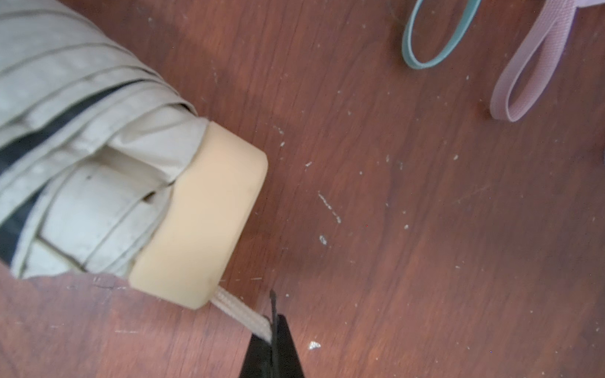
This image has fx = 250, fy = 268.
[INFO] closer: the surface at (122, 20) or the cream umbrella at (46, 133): cream umbrella at (46, 133)
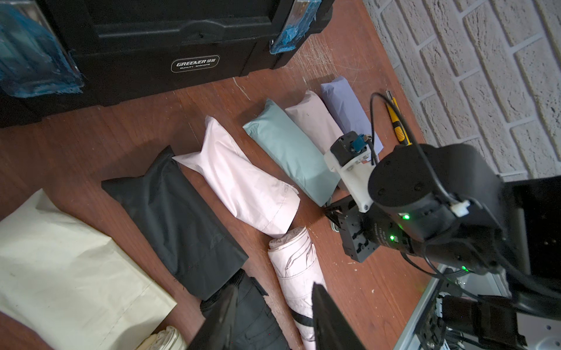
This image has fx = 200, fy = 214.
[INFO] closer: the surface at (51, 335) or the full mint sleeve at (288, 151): surface at (51, 335)
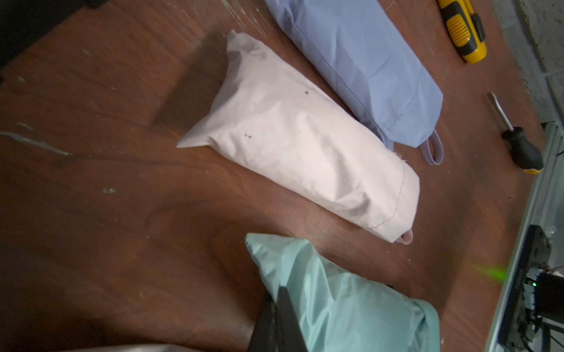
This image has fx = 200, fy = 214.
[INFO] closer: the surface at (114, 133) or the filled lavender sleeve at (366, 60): surface at (114, 133)
